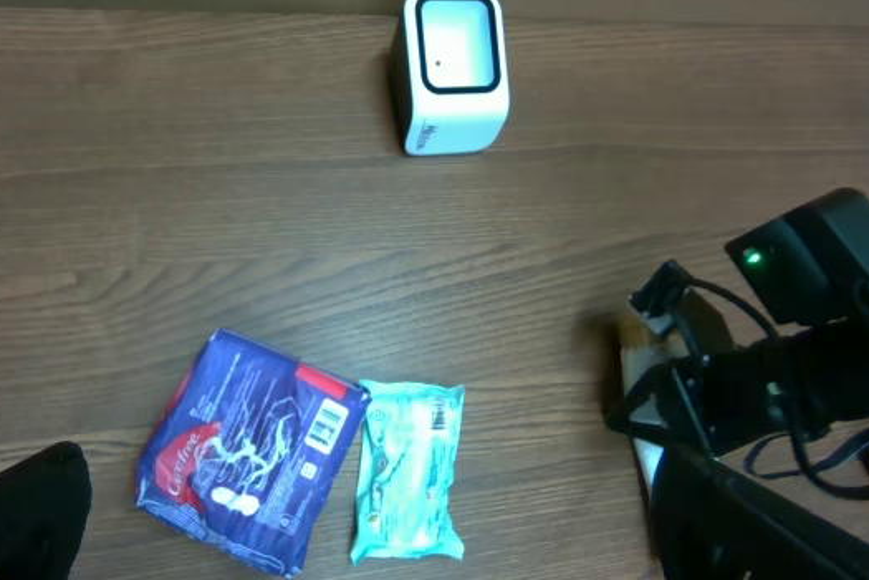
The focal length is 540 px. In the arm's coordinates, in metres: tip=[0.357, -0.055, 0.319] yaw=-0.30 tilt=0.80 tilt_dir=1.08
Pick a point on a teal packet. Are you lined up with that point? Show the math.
Teal packet: at (412, 423)
Going straight down, the gripper lands at: (280, 467)
Gap right in the picture ≈ 0.098 m
Gap up in the picture ≈ 0.031 m
Picture right, in the arm's axes = (cos(yaw), sin(yaw)) = (cos(-0.30), sin(-0.30)) = (0.955, -0.296)
Picture up, in the arm's axes = (-sin(yaw), cos(yaw)) = (0.296, 0.955)
Move = gap right × picture right + gap up × picture up = 0.098 × (0.955, -0.296) + 0.031 × (0.296, 0.955) = (0.103, 0.001) m
New position = tip + move = (0.357, -0.055) + (0.103, 0.001) = (0.460, -0.054) m
Length of the move = √(0.103² + 0.001²) = 0.103 m
Lined up (within 0.02 m)? 0.103 ≥ 0.02, so no
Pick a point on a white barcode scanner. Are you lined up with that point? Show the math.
White barcode scanner: at (449, 43)
Going straight down, the gripper lands at: (280, 467)
Gap right in the picture ≈ 0.121 m
Gap up in the picture ≈ 0.336 m
Picture right, in the arm's axes = (cos(yaw), sin(yaw)) = (cos(-0.30), sin(-0.30)) = (0.955, -0.296)
Picture up, in the arm's axes = (-sin(yaw), cos(yaw)) = (0.296, 0.955)
Move = gap right × picture right + gap up × picture up = 0.121 × (0.955, -0.296) + 0.336 × (0.296, 0.955) = (0.215, 0.285) m
New position = tip + move = (0.357, -0.055) + (0.215, 0.285) = (0.572, 0.230) m
Length of the move = √(0.215² + 0.285²) = 0.357 m
Lined up (within 0.02 m)? 0.357 ≥ 0.02, so no
